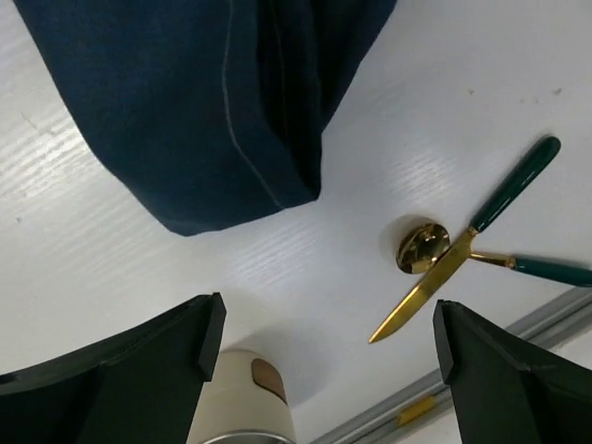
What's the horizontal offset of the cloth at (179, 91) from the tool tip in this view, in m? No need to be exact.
Left: 0.07 metres.
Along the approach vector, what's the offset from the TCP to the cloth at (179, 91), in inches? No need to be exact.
4 inches.
